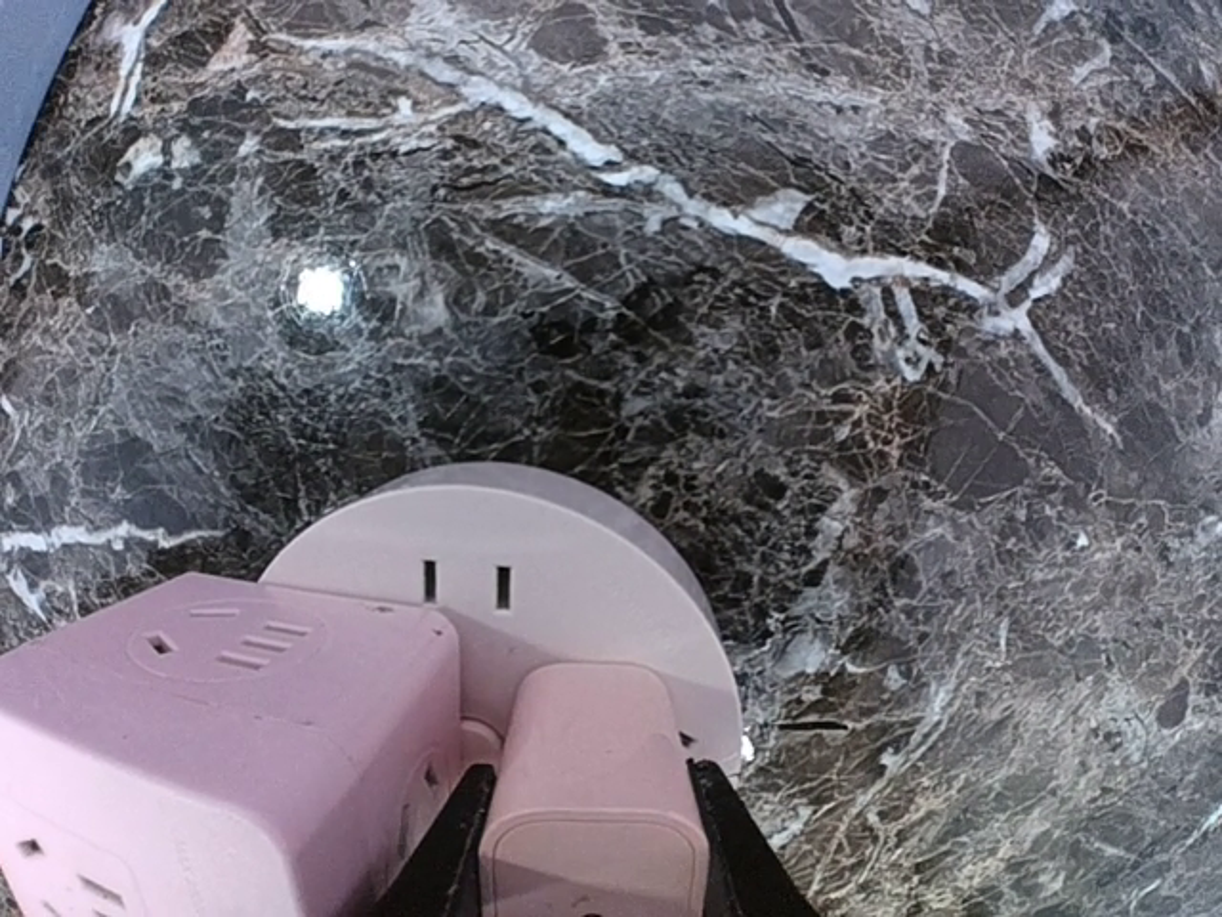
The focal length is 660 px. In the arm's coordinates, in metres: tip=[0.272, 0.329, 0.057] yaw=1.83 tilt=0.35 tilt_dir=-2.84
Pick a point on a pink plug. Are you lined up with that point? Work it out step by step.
Pink plug: pixel (583, 784)
Spot straight below the gripper: (595, 793)
Gap right in the picture ≈ -0.001 m
Gap up in the picture ≈ 0.015 m
Picture right, in the arm's axes = (cos(yaw), sin(yaw)) = (cos(1.83), sin(1.83)) = (-0.256, 0.967)
Picture up, in the arm's axes = (-sin(yaw), cos(yaw)) = (-0.967, -0.256)
Move = gap right · picture right + gap up · picture up = -0.001 · (-0.256, 0.967) + 0.015 · (-0.967, -0.256) = (-0.014, -0.005) m
New position = tip + move = (0.272, 0.329) + (-0.014, -0.005) = (0.258, 0.324) m
Distance to move = √((-0.014)² + (-0.005)²) = 0.015 m
Lined up (within 0.02 m)? 0.015 < 0.02, so yes
